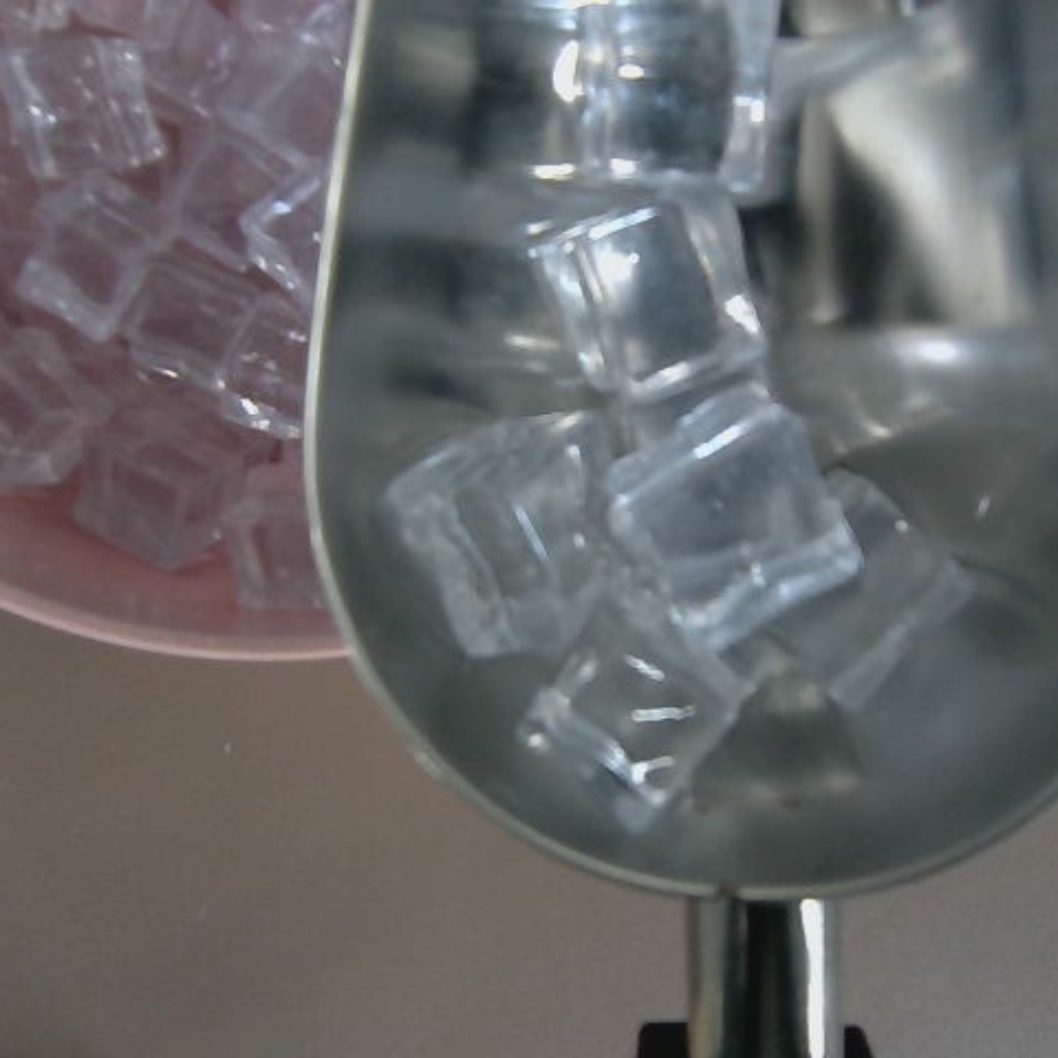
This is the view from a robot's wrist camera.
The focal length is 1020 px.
<question>For a two-finger grasp, how wide is the ice near column 721, row 516, in centimeters?</question>
<answer>approximately 2.5 centimeters</answer>
<question>The ice near column 721, row 516 is how far from the camera, in centimeters?</question>
<answer>approximately 12.4 centimeters</answer>
